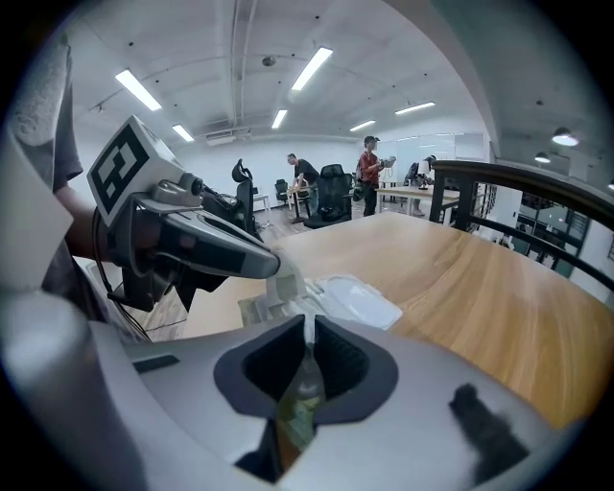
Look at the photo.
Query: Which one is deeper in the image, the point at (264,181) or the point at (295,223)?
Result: point at (264,181)
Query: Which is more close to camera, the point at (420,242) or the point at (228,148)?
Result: point at (420,242)
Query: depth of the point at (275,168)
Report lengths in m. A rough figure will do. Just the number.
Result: 4.9
